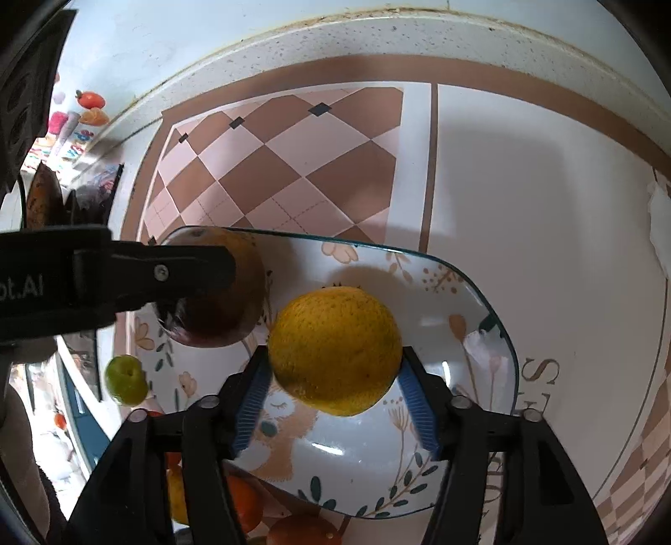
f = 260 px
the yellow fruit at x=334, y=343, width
Looks like 5.2 cm.
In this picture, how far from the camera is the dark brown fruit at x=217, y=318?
10.9 cm, roughly.
